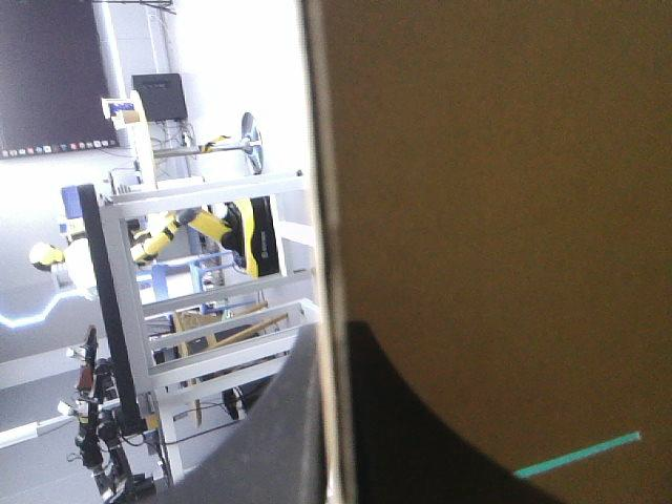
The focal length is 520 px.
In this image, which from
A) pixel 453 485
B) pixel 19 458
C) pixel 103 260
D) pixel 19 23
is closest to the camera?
pixel 453 485

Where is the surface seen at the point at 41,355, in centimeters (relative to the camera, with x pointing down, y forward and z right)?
(124.8, 505.4, -279.2)

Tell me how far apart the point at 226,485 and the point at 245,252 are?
3.375 meters

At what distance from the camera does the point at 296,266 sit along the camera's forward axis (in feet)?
10.675

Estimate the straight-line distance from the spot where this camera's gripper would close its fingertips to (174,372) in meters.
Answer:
1.893

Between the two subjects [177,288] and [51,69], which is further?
[51,69]

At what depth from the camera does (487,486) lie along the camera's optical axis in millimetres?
60

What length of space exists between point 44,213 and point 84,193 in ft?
12.655

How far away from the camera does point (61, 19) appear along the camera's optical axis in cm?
492.2

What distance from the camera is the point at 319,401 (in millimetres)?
85

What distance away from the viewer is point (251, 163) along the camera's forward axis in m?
3.539

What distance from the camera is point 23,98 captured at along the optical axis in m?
4.896

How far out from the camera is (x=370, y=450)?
7.0 centimetres

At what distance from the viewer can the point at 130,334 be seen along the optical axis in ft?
5.993

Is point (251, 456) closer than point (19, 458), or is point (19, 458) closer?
point (251, 456)

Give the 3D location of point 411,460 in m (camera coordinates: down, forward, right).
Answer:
(0.030, 0.066, 0.010)

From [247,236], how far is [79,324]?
2870 millimetres

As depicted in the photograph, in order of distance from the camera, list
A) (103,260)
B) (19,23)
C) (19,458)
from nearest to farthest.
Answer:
(103,260), (19,458), (19,23)

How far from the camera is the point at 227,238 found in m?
3.471

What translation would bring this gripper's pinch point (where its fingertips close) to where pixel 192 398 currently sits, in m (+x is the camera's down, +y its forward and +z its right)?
(0.608, 1.815, -0.516)

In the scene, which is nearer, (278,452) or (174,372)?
(278,452)

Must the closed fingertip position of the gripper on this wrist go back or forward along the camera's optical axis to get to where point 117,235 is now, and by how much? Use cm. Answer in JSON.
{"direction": "forward", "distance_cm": 165.7}

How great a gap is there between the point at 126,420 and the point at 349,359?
6.592 ft

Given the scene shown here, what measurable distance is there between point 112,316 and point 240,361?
1.553 ft

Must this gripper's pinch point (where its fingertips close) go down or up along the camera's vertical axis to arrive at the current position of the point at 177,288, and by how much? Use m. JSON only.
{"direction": "down", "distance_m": 0.467}

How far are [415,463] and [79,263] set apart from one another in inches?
111.01

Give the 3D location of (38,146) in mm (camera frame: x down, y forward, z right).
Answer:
(-758, 4988, -2787)
